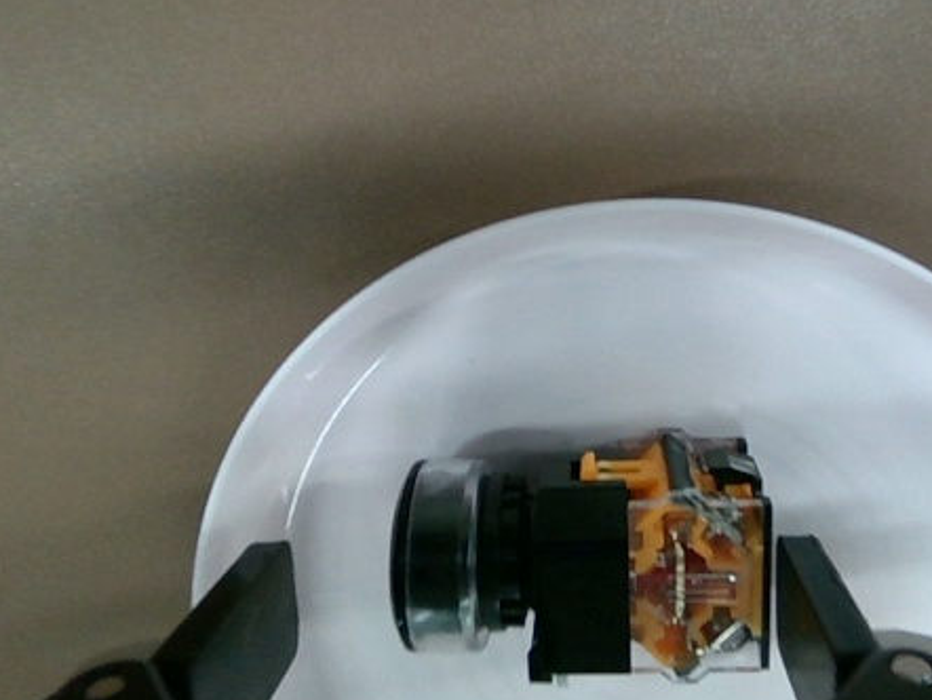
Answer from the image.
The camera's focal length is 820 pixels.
pointing at the white plate located at [753, 317]: required horizontal and vertical move
I need it in m. Roughly is fine. Format: JSON Positive means right and up.
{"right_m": 0.04, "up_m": 0.05}
Work out how far the gripper fingertips are from the orange switch located at [585, 580]. I need it in m. Roughly is fine. Format: JSON
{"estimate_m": 0.02}
